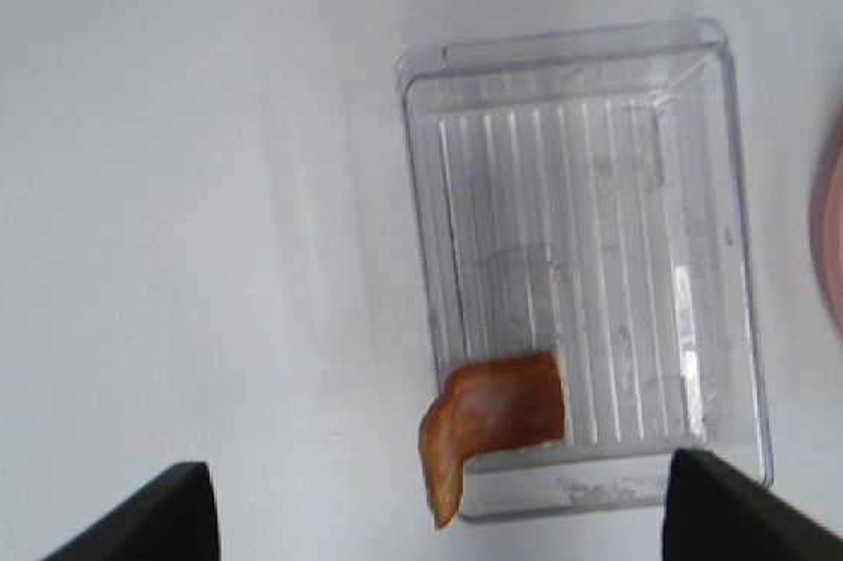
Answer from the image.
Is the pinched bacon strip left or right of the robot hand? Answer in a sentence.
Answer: For the pinched bacon strip, it's right.
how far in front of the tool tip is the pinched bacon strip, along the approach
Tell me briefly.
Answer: Something like 20.5 centimeters.
